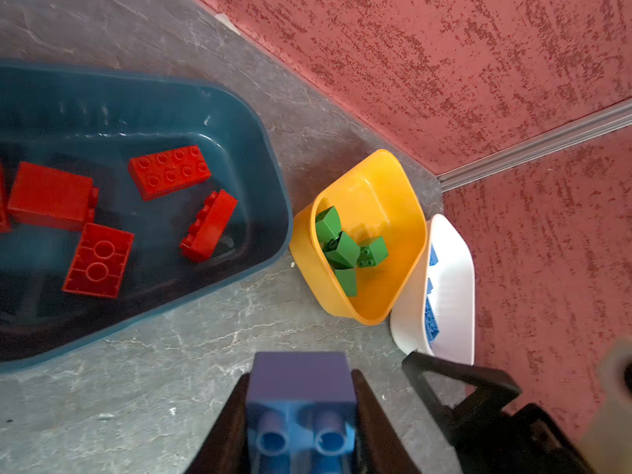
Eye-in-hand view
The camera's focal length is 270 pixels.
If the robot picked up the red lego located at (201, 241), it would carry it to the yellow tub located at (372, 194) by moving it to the right in the frame.
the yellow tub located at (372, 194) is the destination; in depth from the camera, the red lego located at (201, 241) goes farther
